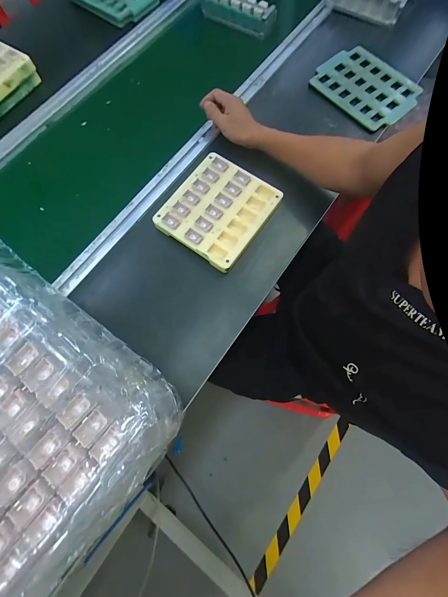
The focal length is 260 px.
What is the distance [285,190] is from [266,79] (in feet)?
1.095

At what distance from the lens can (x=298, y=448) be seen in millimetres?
1097

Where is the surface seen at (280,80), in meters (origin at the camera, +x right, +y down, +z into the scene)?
(0.137, -0.529, 0.641)

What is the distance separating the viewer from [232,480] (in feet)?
3.408

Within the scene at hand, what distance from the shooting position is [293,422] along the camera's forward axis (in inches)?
44.77

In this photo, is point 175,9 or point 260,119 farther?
point 175,9

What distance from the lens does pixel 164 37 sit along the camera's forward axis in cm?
70.8

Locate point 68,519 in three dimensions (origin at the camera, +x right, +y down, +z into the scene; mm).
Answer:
(-139, 198, 236)

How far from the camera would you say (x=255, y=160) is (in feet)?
1.789

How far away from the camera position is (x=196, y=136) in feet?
1.951

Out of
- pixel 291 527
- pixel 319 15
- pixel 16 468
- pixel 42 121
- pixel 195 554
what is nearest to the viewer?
pixel 16 468

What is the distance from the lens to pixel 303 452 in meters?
1.088

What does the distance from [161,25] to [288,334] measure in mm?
869

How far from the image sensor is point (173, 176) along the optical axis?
56.3 cm

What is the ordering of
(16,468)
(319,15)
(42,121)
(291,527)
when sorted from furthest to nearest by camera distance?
(291,527)
(319,15)
(42,121)
(16,468)

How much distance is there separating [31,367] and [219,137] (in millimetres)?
564

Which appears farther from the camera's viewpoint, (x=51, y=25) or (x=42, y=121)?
(x=51, y=25)

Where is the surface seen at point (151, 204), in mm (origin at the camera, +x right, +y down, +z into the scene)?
(-150, -195, 546)

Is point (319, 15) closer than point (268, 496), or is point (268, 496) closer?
point (319, 15)

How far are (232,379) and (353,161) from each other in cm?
45.6

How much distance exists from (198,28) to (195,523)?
61.64 inches

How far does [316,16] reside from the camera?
69.6cm

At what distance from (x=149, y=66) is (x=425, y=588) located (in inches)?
41.20
